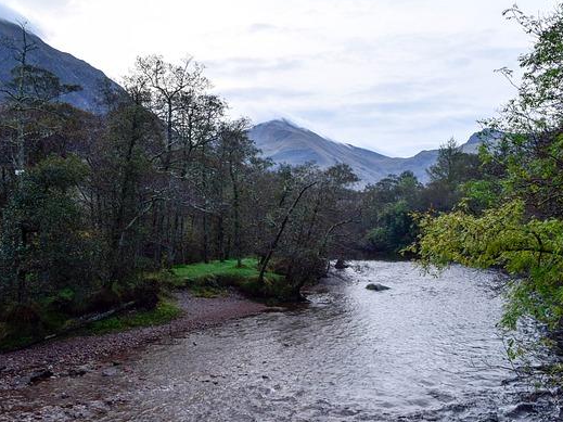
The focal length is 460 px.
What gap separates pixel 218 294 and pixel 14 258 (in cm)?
1453

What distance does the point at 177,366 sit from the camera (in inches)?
697

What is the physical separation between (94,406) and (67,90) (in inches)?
924

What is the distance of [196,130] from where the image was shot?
3786 cm

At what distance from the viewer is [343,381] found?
15893 millimetres

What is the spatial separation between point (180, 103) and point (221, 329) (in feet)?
60.7

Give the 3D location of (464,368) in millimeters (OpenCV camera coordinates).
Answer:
(6817, 5845, 16997)

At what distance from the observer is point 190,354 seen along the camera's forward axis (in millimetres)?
19445

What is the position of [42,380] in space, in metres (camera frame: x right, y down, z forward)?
(-8.11, 5.75, 15.88)

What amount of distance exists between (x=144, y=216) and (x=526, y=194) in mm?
23379

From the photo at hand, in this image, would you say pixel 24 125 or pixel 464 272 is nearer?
pixel 24 125

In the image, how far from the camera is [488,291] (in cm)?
3527

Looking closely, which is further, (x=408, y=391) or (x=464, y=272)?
(x=464, y=272)

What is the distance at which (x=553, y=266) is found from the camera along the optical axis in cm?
924

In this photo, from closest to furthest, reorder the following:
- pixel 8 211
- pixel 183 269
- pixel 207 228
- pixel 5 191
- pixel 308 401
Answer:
pixel 308 401, pixel 8 211, pixel 5 191, pixel 183 269, pixel 207 228

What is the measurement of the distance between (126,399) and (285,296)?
19178 millimetres

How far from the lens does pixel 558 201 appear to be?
31.9ft

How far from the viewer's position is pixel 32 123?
2370 centimetres

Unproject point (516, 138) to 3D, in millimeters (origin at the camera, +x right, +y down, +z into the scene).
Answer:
(5109, -1577, 9826)

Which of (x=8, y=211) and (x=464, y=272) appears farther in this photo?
(x=464, y=272)

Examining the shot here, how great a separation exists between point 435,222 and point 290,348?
11.3 metres

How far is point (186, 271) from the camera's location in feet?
112

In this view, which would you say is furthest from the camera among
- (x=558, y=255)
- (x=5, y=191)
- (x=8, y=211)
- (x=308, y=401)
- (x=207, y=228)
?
(x=207, y=228)
